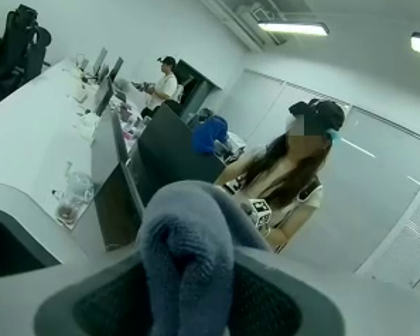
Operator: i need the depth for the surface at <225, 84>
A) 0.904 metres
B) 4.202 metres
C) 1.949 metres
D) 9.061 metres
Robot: B
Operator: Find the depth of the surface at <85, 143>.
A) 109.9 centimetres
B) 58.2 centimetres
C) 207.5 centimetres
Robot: A
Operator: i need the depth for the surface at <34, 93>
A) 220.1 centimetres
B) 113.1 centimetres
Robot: B
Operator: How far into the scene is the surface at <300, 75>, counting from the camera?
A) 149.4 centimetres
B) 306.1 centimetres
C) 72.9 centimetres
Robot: B
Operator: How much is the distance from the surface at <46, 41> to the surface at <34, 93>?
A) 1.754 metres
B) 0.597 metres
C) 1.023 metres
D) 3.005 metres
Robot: B
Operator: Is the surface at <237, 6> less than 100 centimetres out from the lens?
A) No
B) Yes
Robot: A
